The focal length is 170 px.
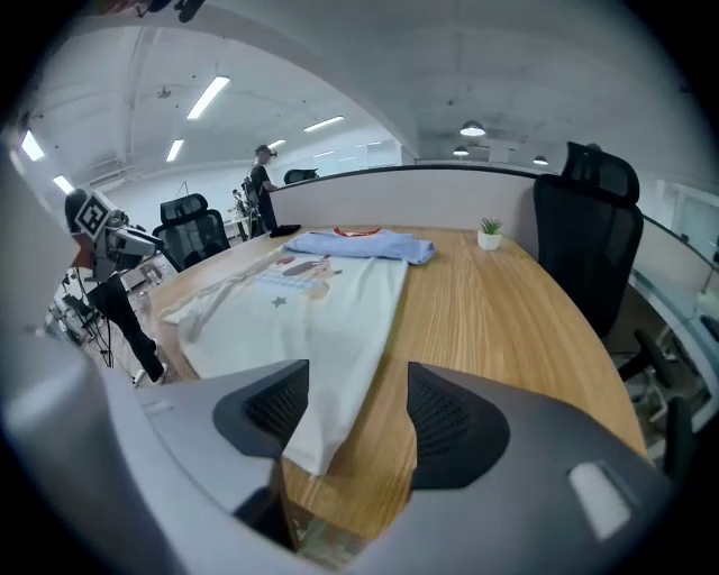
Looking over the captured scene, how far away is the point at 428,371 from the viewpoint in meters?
0.077

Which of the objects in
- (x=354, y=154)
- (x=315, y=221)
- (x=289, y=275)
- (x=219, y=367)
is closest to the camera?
(x=219, y=367)

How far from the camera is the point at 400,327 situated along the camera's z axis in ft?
0.700

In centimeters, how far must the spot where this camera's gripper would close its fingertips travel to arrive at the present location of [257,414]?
6.6

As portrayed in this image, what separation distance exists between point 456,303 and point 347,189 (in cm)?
70.7

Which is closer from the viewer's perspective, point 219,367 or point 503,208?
point 219,367

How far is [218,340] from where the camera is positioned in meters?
0.205

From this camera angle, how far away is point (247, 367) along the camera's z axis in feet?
0.547

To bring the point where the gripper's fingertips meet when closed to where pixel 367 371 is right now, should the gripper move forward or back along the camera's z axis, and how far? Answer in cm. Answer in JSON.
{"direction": "forward", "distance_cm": 5.4}

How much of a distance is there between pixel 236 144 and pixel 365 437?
6.989 m

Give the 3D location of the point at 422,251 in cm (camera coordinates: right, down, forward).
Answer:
(15.3, -7.2, 39.2)

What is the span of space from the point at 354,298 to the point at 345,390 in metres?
0.151

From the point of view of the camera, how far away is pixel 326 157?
185.56 inches

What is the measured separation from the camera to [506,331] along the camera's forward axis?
0.176 m

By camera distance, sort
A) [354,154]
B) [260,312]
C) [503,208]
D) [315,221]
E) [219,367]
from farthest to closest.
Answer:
[354,154] → [315,221] → [503,208] → [260,312] → [219,367]

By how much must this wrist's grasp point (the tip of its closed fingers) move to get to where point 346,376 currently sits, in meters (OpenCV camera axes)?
(-0.006, 0.043, 0.050)

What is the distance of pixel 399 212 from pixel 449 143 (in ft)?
20.366

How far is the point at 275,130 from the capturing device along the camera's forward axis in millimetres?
3855

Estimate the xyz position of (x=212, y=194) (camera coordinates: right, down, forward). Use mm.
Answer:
(-4280, -2515, 3742)

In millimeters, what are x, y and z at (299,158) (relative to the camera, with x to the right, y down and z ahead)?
(-2057, -4192, 4945)

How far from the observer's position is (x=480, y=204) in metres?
0.547

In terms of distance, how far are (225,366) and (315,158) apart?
6.361 m

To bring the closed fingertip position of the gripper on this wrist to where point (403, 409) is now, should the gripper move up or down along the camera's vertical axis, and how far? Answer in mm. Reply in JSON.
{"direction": "down", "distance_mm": 58}

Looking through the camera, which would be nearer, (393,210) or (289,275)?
(289,275)

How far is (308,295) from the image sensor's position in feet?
0.967

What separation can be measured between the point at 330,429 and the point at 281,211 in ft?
3.629
